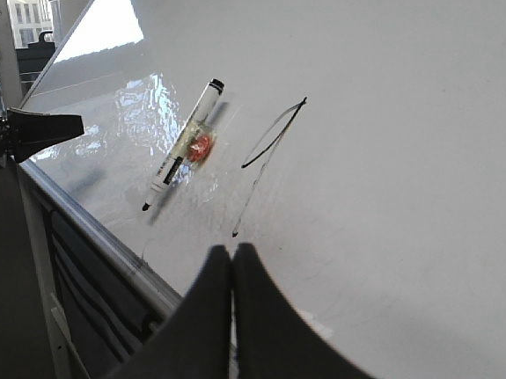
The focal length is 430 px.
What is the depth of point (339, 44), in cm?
35.0
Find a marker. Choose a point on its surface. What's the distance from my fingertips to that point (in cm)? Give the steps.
Where the fingertips would meet: pixel (233, 275), depth: about 11.7 cm
Marker: pixel (214, 89), depth: about 40.0 cm
Ahead = object depth - fingertip depth = 40.0 - 11.7 = 28.3 cm
Right of the fingertips: about -1.6 cm
Down from the fingertips: about -9.7 cm
Total distance = sqrt(ahead^2 + right^2 + down^2) = sqrt(28.3^2 + (-1.6)^2 + (-9.7)^2) = 30.0 cm
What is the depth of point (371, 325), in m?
0.231
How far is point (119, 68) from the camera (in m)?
0.646
